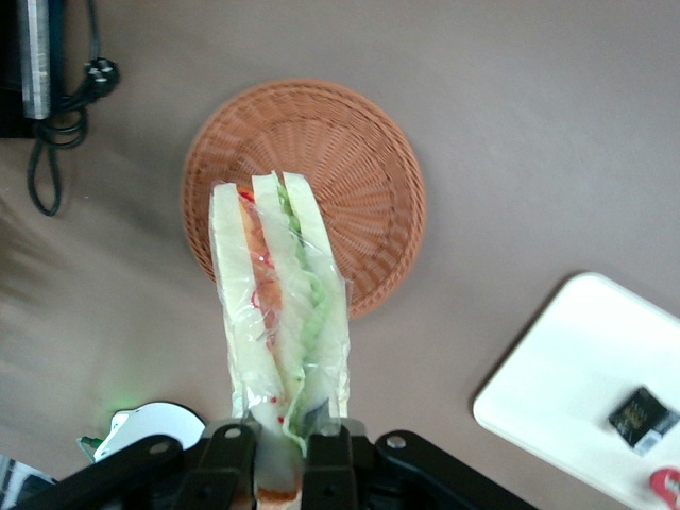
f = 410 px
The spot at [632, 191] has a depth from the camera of 0.50 meters.
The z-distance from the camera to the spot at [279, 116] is 0.49 meters.
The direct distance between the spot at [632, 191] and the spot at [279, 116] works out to 0.44 meters.
